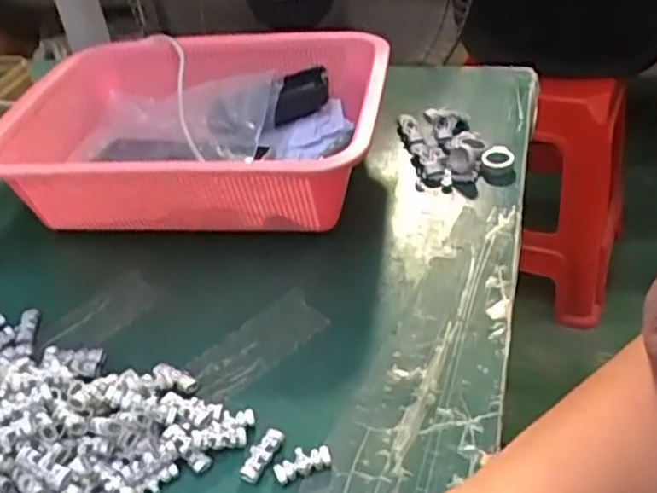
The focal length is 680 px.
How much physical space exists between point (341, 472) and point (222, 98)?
33.0 cm

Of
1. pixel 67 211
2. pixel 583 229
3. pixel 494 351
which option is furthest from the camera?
pixel 583 229

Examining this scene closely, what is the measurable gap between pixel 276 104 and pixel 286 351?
0.227 m

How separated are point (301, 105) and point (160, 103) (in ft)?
0.461

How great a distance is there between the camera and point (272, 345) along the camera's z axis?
0.433m

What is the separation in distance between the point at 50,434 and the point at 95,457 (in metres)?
0.026

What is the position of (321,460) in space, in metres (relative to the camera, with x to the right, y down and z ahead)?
(-0.004, 0.112, 0.358)

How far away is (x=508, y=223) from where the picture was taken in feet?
1.651

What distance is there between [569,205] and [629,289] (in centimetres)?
26.8

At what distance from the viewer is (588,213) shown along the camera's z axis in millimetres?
1281

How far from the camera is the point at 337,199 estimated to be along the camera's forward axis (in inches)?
18.59

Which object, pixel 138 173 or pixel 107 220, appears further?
pixel 107 220

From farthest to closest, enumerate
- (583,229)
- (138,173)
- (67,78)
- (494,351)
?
(583,229)
(67,78)
(138,173)
(494,351)

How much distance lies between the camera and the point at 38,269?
51.3cm

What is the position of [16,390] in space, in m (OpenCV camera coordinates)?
(-0.167, 0.077, 0.364)

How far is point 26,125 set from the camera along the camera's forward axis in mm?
555

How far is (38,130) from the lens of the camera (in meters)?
0.569

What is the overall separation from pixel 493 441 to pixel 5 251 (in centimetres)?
39.4

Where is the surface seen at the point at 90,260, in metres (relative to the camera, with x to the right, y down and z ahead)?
(-0.182, 0.011, 0.518)

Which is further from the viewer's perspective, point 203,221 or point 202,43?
point 202,43

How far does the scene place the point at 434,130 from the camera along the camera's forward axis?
589 millimetres

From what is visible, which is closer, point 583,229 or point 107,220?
point 107,220

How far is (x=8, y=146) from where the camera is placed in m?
0.526
